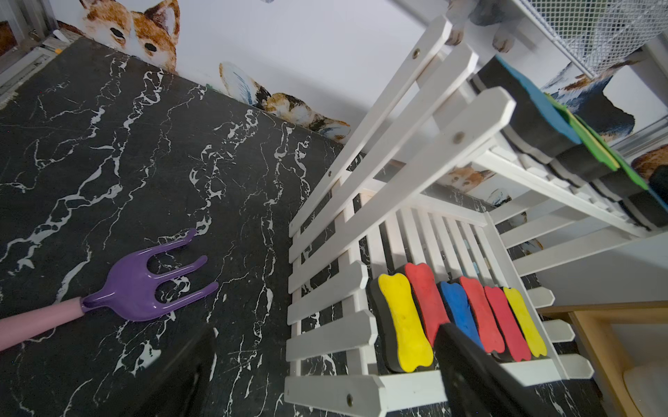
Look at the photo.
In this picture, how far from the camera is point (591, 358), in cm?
47.2 cm or so.
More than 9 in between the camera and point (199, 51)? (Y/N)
Y.
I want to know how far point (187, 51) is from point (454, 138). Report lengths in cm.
~47.6 cm
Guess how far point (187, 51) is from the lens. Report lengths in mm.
It's 411 mm away.
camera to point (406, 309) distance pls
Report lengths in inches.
8.0 in or so.
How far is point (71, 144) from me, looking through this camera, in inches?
11.2 in, roughly.
